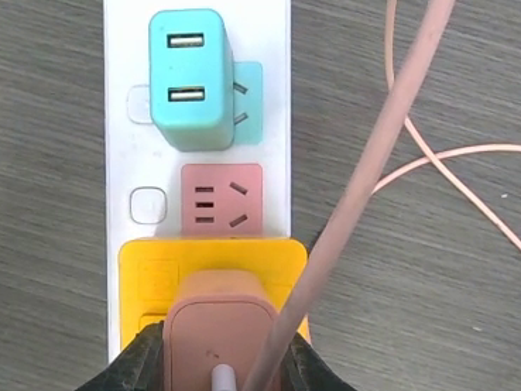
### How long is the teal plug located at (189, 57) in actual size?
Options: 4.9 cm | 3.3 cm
4.9 cm

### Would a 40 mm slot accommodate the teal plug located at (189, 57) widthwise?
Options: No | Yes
Yes

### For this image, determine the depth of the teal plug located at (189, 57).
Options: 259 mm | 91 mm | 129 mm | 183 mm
183 mm

